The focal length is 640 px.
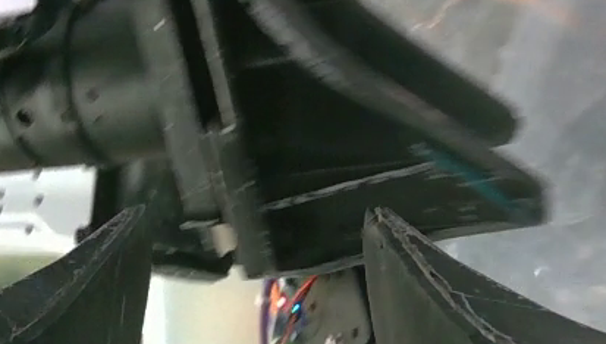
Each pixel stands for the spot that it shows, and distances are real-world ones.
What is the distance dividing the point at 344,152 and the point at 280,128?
0.060 ft

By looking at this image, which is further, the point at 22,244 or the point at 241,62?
the point at 22,244

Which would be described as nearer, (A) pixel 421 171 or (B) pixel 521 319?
(B) pixel 521 319

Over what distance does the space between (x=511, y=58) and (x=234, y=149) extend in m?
0.175

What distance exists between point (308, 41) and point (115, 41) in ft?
0.227

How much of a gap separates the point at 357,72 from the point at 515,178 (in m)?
0.055

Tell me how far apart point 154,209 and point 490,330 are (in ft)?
0.974

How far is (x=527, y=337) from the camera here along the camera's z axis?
0.250ft

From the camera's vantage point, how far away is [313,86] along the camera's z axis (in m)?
0.166

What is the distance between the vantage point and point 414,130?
0.561 ft

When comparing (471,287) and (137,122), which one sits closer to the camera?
(471,287)

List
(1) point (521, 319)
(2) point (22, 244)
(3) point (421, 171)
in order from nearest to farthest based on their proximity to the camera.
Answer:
(1) point (521, 319)
(3) point (421, 171)
(2) point (22, 244)

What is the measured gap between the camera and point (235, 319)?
0.575 metres

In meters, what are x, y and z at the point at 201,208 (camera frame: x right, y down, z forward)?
(-0.030, 0.010, 0.184)

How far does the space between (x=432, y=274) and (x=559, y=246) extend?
0.173 meters

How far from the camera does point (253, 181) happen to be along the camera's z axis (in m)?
0.169

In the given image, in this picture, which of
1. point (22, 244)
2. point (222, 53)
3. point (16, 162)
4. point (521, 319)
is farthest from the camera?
point (22, 244)

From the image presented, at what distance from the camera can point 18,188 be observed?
1.194ft

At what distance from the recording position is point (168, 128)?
177 millimetres

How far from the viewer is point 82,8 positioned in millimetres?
196

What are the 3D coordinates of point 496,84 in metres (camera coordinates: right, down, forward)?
(0.089, -0.041, 0.299)

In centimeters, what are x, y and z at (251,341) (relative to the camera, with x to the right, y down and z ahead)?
(-4.4, 14.1, 53.3)

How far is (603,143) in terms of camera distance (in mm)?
241
